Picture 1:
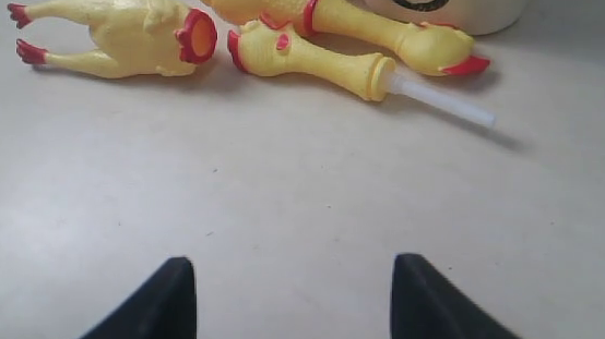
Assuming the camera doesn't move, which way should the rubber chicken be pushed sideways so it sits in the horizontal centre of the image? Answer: right
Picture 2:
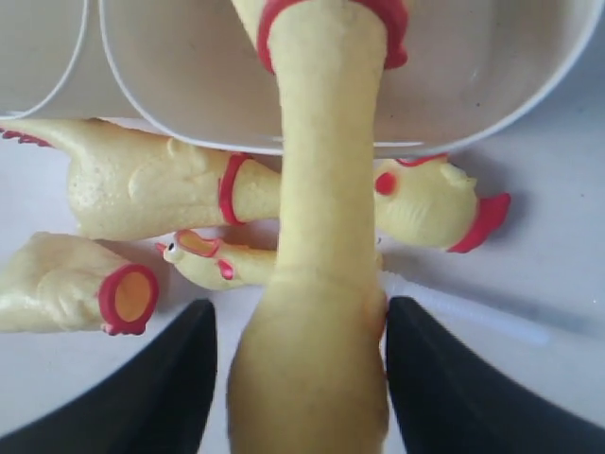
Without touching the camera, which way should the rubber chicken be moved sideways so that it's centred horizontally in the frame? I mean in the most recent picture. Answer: left
